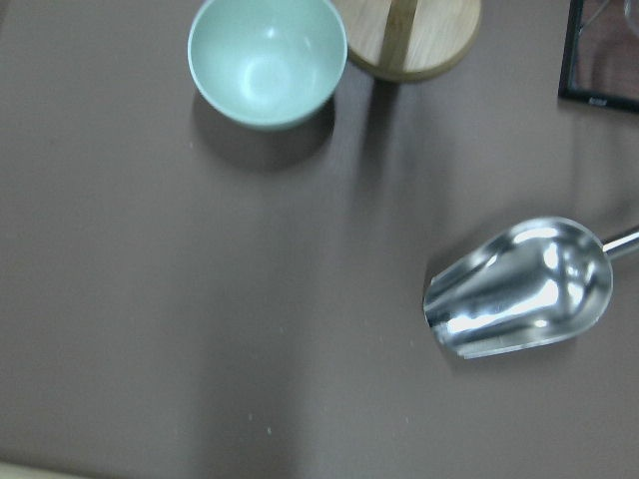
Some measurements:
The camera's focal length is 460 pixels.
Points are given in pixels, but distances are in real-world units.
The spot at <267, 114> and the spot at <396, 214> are 15.4 centimeters apart.
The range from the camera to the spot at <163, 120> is 44.1 centimeters.
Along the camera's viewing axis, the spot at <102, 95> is 44.5 centimeters out.
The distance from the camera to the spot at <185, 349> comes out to 40.6 centimeters.
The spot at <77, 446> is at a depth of 39.3 centimeters.
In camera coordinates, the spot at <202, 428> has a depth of 39.6 centimeters.
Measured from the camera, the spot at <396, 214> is 42.6 centimeters away.
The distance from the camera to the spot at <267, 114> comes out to 43.6 centimeters.
